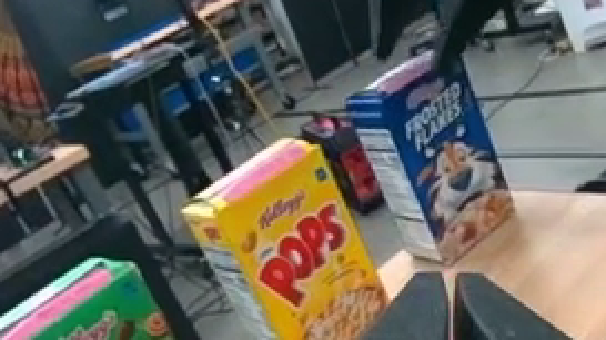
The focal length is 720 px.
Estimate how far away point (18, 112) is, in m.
4.122
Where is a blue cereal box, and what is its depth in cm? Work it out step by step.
Pixel: (413, 112)
Edge pixels: (397, 70), (473, 246)
Apparent span = √((473 − 397)² + (246 − 70)²) = 192 px
Real span ≈ 12.8 cm
Depth = focal length × real span ÷ apparent span = 720 × 12.8 ÷ 192 = 48.0 cm
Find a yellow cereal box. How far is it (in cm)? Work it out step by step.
Pixel: (271, 218)
Edge pixels: (230, 298), (356, 232)
Apparent span = √((356 − 230)² + (298 − 232)²) = 142 px
Real span ≈ 7.9 cm
Depth = focal length × real span ÷ apparent span = 720 × 7.9 ÷ 142 = 40.1 cm
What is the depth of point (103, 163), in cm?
370.9
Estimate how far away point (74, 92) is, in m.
3.476
